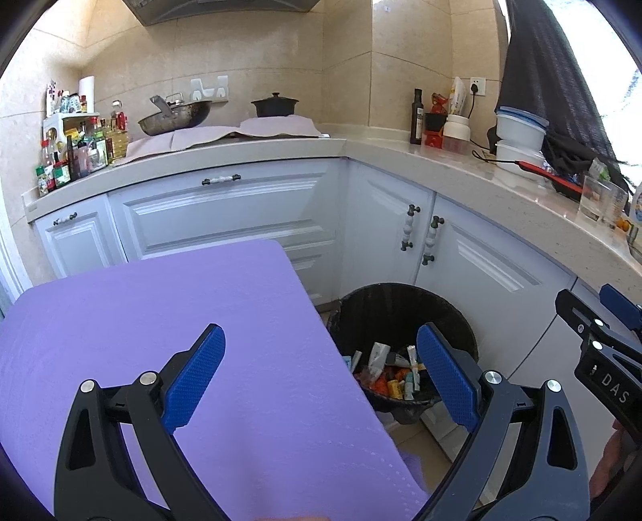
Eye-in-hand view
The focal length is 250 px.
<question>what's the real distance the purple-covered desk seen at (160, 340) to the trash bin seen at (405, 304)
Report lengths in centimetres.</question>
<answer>45.1 cm</answer>
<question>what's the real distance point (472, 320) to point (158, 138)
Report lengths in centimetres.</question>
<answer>105.5 cm</answer>
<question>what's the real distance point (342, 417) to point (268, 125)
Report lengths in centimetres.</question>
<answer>82.6 cm</answer>
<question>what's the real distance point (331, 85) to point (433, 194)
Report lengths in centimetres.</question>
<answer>88.5 cm</answer>
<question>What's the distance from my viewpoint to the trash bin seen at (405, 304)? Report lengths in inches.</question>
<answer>Somewhere near 19.5 in.</answer>
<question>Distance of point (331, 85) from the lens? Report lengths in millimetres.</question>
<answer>Roughly 984 mm from the viewpoint.</answer>
